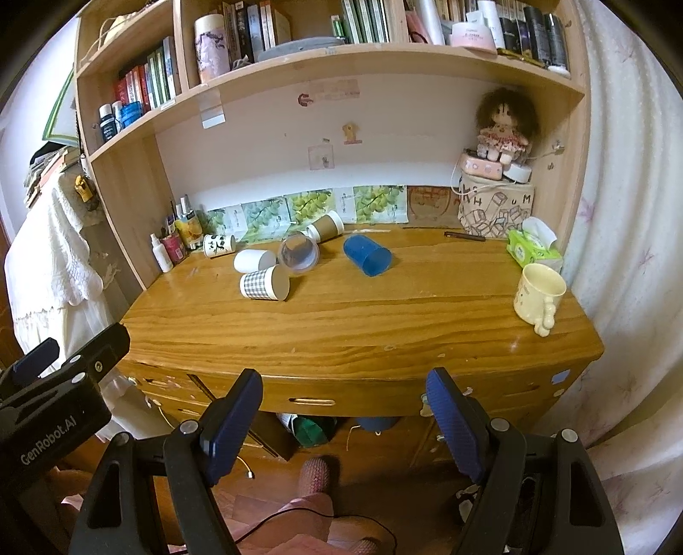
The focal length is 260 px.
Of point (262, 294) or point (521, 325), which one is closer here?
point (521, 325)

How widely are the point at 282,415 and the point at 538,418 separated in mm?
779

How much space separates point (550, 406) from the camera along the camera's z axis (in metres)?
0.459

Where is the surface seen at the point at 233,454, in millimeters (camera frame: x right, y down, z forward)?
(-40, 54, 76)

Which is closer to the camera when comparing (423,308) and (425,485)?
(423,308)

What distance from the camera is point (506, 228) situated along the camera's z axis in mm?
584

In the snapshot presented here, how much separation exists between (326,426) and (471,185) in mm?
908

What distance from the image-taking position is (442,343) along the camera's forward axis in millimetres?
391

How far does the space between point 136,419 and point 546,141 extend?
1.457 meters

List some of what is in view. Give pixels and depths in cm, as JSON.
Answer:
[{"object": "counter", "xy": [342, 325], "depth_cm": 44.8}, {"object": "white cup", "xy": [253, 261], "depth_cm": 56.3}, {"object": "cream mug", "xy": [539, 295], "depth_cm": 34.2}]

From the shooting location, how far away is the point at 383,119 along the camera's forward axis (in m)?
0.564

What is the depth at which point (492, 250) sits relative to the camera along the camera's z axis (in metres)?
0.571

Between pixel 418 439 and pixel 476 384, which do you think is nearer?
pixel 476 384

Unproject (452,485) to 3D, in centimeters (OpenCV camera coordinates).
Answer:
(39.7, 68.4, 75.0)

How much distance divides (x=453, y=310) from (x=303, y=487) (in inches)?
30.50

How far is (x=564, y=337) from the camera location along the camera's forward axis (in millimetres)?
353

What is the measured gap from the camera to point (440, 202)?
0.703 metres

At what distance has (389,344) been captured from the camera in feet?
1.327
